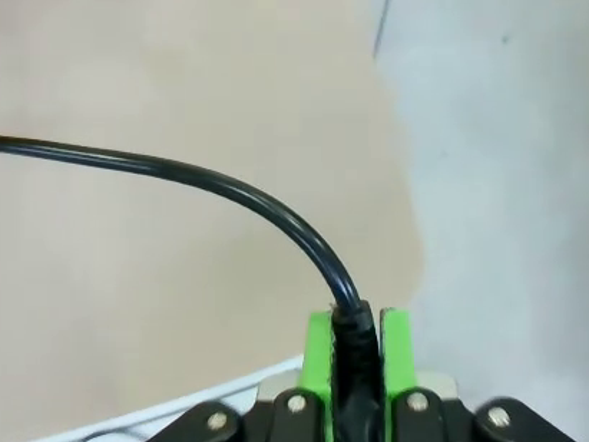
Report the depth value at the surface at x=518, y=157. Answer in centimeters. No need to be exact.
146

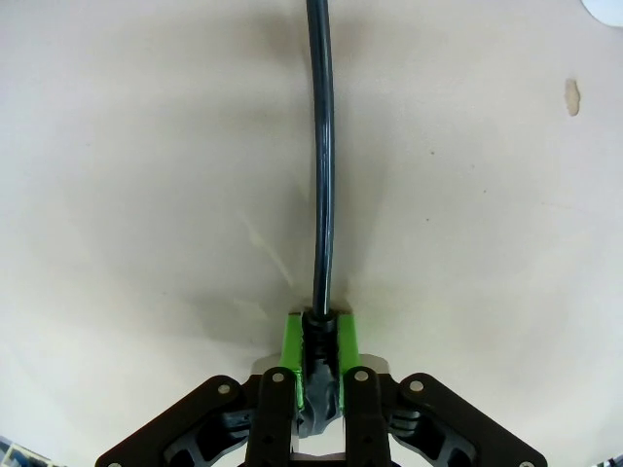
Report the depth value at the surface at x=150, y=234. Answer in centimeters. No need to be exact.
14

